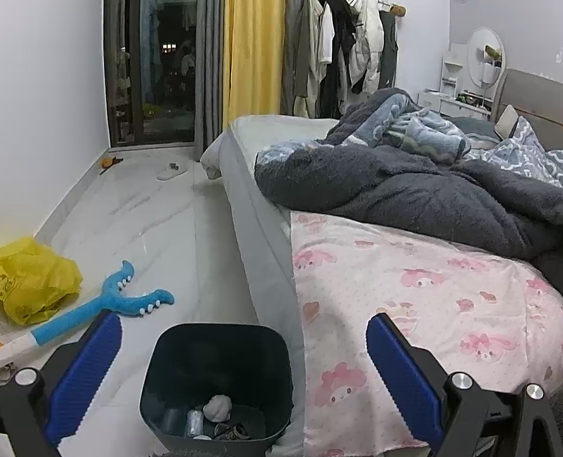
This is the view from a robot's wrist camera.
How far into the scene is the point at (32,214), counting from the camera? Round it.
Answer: 1.0 m or so.
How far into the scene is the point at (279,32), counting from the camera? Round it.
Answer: 1.8 m or so.
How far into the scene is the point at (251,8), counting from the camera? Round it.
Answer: 1.7 m or so.
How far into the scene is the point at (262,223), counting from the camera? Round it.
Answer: 0.7 m or so.
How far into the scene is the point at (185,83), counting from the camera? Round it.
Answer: 2.2 m or so.
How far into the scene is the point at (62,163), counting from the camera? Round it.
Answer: 1.3 m or so.
